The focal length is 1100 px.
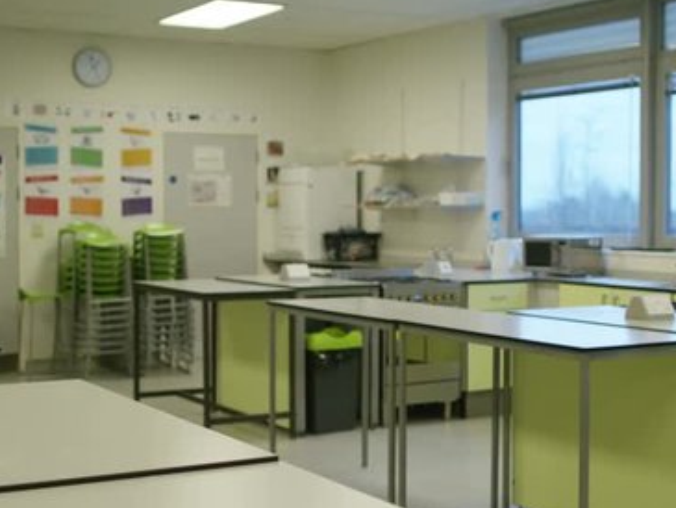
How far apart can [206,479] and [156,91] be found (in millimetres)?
7672

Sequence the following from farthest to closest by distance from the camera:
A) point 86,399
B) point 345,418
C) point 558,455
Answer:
point 345,418 → point 558,455 → point 86,399

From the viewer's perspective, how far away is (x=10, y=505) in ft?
6.35

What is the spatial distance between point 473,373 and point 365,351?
1274 millimetres

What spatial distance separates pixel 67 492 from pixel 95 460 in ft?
0.67

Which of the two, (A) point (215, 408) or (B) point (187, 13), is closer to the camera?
(A) point (215, 408)

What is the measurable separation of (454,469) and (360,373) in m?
1.16

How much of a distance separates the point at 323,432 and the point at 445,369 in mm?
899

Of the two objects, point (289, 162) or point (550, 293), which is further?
point (289, 162)

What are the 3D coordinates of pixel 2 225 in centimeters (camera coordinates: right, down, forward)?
(-269, -23, 889)

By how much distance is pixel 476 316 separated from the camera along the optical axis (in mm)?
4769

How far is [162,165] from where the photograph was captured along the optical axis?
374 inches

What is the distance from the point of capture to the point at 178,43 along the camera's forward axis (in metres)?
9.53

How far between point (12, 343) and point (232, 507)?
747 centimetres

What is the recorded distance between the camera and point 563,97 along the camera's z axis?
818cm

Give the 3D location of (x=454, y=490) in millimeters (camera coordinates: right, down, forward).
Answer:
(557, 1126, 5251)

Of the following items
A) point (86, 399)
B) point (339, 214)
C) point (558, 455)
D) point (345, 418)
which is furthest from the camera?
point (339, 214)

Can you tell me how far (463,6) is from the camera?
310 inches

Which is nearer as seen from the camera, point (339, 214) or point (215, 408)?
point (215, 408)

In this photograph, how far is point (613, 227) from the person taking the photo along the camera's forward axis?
784 centimetres

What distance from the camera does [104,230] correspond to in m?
9.17

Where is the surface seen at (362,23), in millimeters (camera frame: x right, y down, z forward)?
(189, -1802, 8629)

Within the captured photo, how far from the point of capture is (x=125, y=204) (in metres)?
9.37
